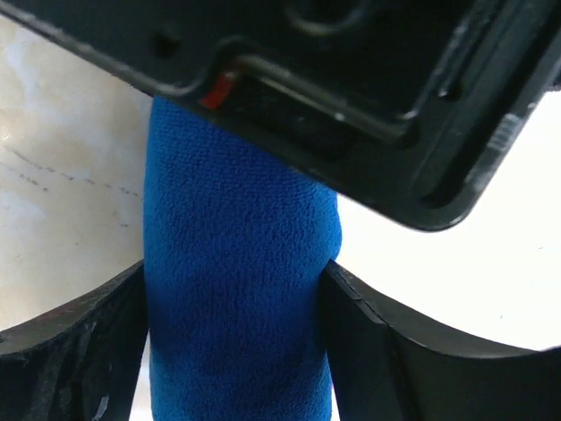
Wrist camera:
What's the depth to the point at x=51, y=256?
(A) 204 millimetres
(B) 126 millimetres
B

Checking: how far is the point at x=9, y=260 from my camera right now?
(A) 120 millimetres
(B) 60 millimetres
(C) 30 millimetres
A

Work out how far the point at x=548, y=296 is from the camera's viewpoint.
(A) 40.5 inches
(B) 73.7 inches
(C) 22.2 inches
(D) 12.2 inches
D

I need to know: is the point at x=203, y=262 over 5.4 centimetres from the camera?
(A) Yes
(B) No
A

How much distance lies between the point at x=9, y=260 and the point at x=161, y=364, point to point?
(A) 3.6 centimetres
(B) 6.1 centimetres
B

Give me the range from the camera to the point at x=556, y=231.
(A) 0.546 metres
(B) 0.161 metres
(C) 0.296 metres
C

